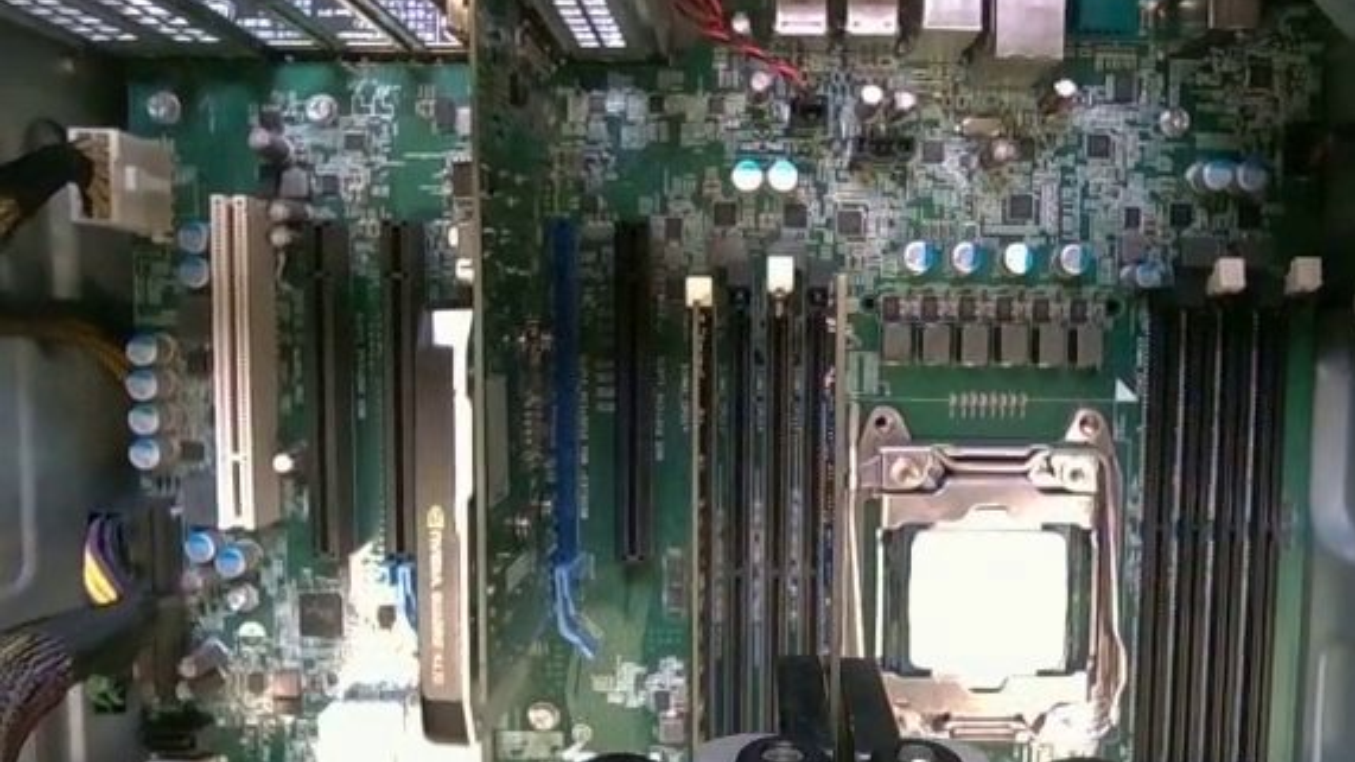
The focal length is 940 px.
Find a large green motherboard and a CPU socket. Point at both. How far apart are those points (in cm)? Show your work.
Large green motherboard: at (952, 259), depth ~ 24.7 cm
CPU socket: at (983, 544), depth ~ 25.1 cm
Gap across the image ~ 7.7 cm
Depth gap = 25.1 - 24.7 = 0.4 cm
Distance = sqrt(gap across the image**2 + depth gap**2) = sqrt(7.7**2 + 0.4**2) = 7.7 cm
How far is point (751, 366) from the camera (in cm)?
25.0
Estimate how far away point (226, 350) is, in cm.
23.6
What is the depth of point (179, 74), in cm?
24.6
